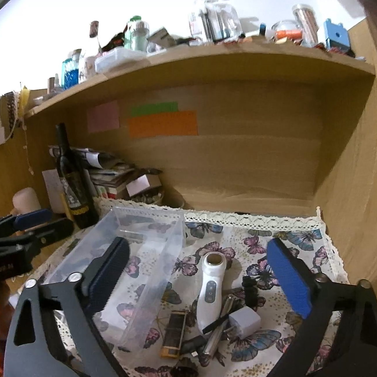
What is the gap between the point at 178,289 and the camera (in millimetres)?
254

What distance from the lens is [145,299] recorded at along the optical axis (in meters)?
0.178

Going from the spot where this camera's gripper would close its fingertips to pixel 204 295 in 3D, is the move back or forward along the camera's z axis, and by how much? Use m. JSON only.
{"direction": "forward", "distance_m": 0.091}

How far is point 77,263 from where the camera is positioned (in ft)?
0.790

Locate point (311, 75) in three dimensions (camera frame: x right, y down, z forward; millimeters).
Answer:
(200, -191, 200)

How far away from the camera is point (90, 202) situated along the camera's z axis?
43.5cm

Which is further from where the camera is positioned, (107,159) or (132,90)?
(107,159)

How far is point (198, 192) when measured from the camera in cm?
49.0

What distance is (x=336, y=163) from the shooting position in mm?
257

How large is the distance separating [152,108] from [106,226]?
0.310 metres

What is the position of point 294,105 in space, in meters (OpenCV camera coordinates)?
(0.235, -0.191, 0.321)

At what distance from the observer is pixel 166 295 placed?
0.799ft

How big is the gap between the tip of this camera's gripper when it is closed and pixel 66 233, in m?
0.123

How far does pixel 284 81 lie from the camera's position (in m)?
0.286

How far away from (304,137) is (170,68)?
328 millimetres

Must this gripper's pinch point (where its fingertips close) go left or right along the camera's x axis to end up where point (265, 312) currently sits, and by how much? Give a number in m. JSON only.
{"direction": "right", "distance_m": 0.100}

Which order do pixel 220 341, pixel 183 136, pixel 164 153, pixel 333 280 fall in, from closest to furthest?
pixel 220 341
pixel 333 280
pixel 183 136
pixel 164 153

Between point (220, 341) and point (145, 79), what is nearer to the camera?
point (220, 341)

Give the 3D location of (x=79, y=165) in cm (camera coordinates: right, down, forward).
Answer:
(-27.9, -6.0, 39.9)

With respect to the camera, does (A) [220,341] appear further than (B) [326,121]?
No

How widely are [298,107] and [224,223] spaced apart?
1.059 ft

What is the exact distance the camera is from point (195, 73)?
26.3 cm

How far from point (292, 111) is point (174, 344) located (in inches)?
18.94

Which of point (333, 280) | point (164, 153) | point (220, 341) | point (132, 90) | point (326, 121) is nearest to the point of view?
point (220, 341)

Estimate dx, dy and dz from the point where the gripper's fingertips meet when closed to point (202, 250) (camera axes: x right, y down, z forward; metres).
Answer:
(0.018, 0.081, 0.207)

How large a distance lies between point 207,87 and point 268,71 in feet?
0.551
